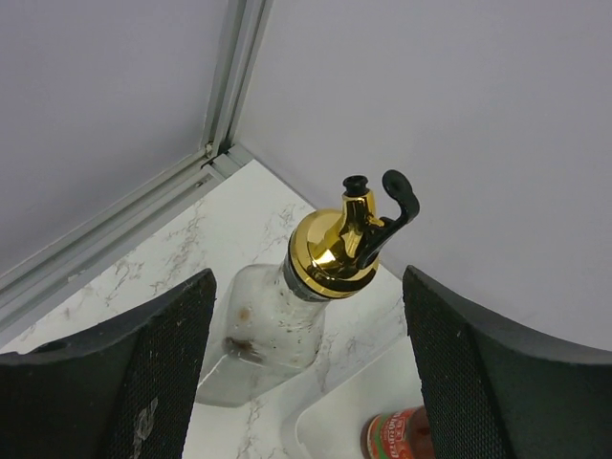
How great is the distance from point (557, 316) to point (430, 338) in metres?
0.38

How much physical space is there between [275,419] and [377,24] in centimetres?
37.1

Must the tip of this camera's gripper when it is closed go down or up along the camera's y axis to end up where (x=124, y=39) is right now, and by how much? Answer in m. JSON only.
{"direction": "up", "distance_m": 0.168}

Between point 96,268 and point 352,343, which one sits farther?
point 352,343

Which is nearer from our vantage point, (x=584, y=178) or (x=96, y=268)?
(x=584, y=178)

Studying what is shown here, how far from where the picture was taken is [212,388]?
274mm

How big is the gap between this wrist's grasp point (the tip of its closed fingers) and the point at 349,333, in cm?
29.3

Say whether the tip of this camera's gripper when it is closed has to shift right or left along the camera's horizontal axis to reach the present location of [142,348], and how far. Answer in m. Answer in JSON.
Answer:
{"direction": "left", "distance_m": 0.038}

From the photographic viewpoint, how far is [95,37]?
0.27 m

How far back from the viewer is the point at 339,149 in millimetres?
436

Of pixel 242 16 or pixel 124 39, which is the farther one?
pixel 242 16

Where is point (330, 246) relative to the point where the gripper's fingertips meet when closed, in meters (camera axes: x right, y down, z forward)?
(0.008, -0.013, -0.015)

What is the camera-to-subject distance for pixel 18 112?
25.8 cm

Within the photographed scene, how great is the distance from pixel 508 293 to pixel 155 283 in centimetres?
38.5

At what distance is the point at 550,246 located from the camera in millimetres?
365

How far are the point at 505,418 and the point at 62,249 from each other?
1.400 feet

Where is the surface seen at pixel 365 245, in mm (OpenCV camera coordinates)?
(18, 5, 126)

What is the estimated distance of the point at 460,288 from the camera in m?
0.46

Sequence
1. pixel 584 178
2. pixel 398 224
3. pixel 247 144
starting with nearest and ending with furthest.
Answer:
pixel 398 224 < pixel 584 178 < pixel 247 144

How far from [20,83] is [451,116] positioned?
33.6 cm

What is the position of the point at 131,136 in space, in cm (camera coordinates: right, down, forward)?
(-18.4, -9.7, 38.0)

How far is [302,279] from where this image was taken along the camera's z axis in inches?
5.40

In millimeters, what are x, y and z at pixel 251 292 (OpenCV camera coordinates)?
(-30, 30, 187)

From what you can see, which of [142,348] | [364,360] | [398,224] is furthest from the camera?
[364,360]

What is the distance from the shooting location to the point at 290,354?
0.19 m

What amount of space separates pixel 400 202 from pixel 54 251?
394 millimetres

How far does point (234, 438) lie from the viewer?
1.076 feet
